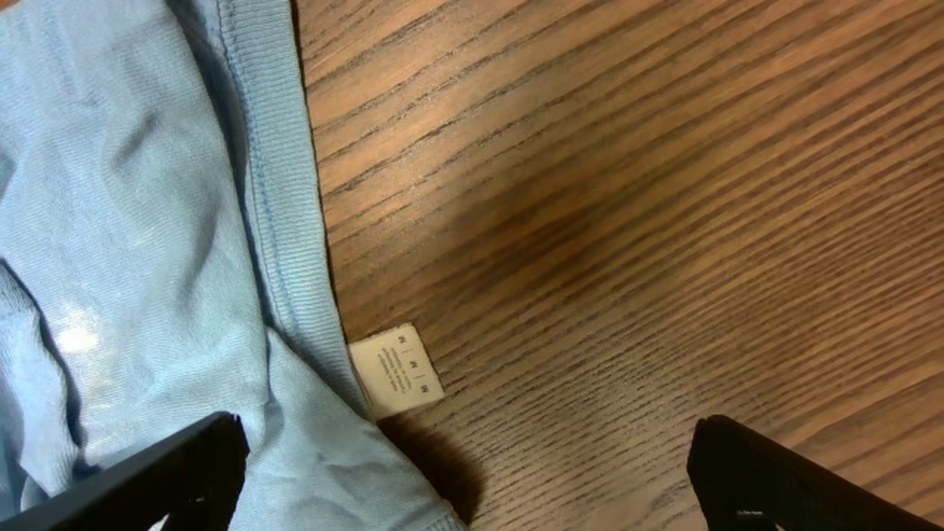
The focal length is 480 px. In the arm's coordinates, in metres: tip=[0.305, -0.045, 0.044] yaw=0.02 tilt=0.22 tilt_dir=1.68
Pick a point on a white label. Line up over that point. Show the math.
White label: at (398, 376)
Going straight down, the gripper lands at: (471, 341)
Error right in the image ≈ -0.022 m
Error up in the image ≈ -0.013 m
Image right, in the arm's axes = (cos(yaw), sin(yaw)) = (cos(0.02), sin(0.02)) = (1.000, 0.020)
Image up, in the arm's axes = (-sin(yaw), cos(yaw)) = (-0.020, 1.000)
Move = error right * image right + error up * image up = -0.022 * (1.000, 0.020) + (-0.013) * (-0.020, 1.000) = (-0.022, -0.013) m
Target = tip + move = (0.305, -0.045) + (-0.022, -0.013) = (0.283, -0.058) m
Length of the move = sqrt((-0.022)^2 + (-0.013)^2) = 0.026 m
Lined up already (within 0.02 m)? 0.026 >= 0.02, so no
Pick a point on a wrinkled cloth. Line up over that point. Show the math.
Wrinkled cloth: at (168, 311)
Going straight down, the gripper lands at: (471, 341)
Error right in the image ≈ -0.085 m
Error up in the image ≈ 0.013 m
Image right, in the arm's axes = (cos(yaw), sin(yaw)) = (cos(0.02), sin(0.02)) = (1.000, 0.020)
Image up, in the arm's axes = (-sin(yaw), cos(yaw)) = (-0.020, 1.000)
Move = error right * image right + error up * image up = -0.085 * (1.000, 0.020) + 0.013 * (-0.020, 1.000) = (-0.085, 0.011) m
Target = tip + move = (0.305, -0.045) + (-0.085, 0.011) = (0.220, -0.034) m
Length of the move = sqrt((-0.085)^2 + 0.011^2) = 0.086 m
Lined up already (within 0.02 m)? 0.086 >= 0.02, so no
